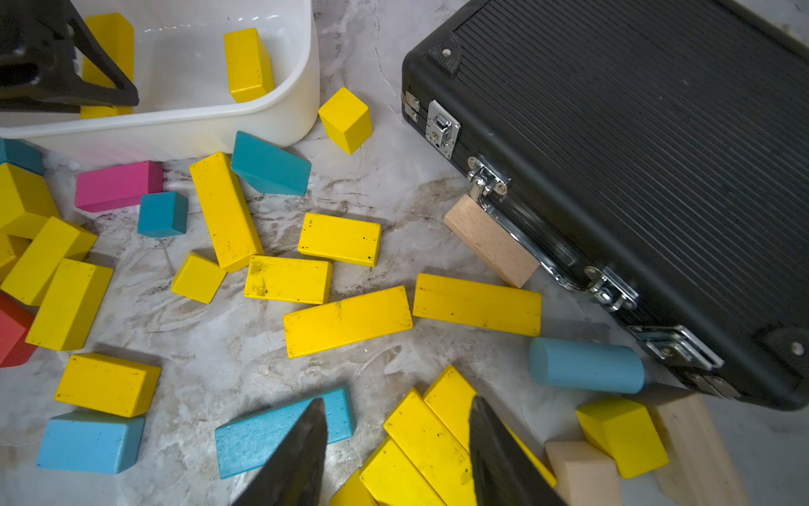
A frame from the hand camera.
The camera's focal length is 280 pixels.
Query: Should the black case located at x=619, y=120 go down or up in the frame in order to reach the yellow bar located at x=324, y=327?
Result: Down
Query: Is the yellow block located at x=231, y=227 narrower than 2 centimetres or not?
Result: No
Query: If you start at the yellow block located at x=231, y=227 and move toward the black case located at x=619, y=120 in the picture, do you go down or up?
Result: Up
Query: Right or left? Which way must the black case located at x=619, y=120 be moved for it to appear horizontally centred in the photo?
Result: Left
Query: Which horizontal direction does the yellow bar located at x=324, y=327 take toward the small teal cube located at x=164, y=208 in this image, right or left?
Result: Left
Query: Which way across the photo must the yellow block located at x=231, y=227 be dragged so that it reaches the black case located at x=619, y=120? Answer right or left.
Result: Right
